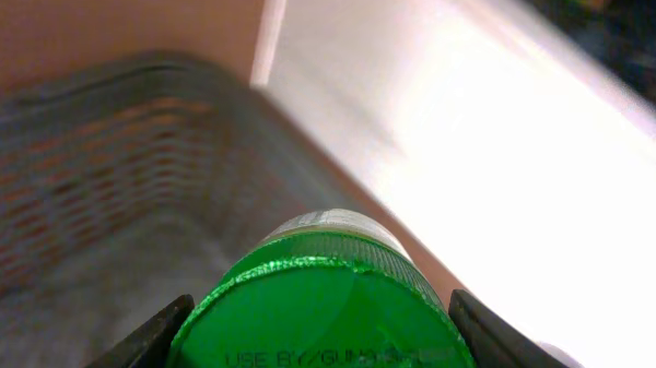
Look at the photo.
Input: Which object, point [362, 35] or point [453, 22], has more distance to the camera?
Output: point [362, 35]
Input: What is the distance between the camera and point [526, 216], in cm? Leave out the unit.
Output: 54.0
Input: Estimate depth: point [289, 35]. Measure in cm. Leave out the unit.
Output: 64.5
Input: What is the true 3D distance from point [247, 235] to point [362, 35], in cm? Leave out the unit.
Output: 35.3
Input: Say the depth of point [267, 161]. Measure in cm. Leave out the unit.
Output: 34.7
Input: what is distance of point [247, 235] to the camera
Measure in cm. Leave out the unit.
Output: 44.5
